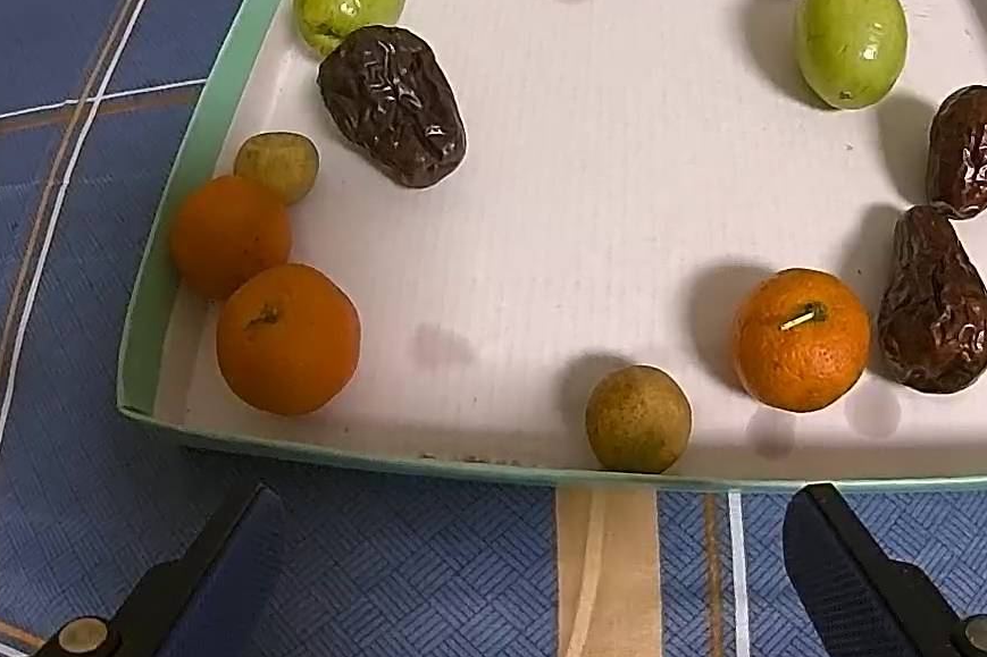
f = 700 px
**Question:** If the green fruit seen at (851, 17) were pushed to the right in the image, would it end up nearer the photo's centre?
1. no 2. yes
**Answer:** 1. no

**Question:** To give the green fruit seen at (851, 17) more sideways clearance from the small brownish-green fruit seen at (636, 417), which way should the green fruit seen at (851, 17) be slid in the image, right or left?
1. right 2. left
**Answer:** 1. right

